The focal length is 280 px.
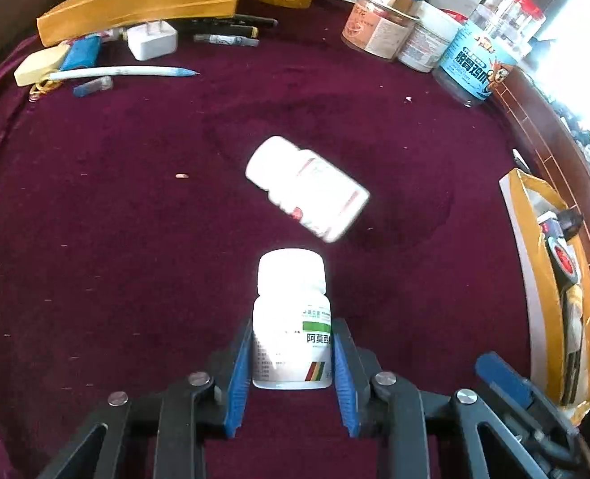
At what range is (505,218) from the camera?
0.236 m

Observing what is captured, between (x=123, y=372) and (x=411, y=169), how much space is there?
239mm

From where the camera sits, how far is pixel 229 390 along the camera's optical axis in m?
0.071

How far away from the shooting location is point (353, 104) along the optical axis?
226 millimetres

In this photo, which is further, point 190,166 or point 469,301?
point 469,301

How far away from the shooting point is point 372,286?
0.501ft

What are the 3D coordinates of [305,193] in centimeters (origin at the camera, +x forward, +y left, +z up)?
(13.2, -0.5, 2.2)

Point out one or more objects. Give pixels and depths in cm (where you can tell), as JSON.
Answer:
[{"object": "charger", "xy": [152, 40], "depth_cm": 17.1}, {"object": "green label", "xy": [291, 314], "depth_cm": 10.0}, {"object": "yellow box", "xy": [139, 2]}, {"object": "red label", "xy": [295, 214], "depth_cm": 14.1}, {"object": "pen", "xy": [125, 72], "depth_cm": 16.7}]

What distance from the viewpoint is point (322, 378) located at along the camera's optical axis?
0.095m

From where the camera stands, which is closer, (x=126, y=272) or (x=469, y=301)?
(x=126, y=272)

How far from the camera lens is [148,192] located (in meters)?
0.138

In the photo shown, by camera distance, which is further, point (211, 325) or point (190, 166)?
point (190, 166)

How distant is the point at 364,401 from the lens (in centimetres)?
6.8

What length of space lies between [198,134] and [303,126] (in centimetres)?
7.6

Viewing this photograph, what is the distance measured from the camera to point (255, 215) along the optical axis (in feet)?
0.492

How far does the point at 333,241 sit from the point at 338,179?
0.104ft

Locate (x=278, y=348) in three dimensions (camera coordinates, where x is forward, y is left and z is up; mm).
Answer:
(94, 6, -40)

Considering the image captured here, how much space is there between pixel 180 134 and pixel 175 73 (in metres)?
0.075
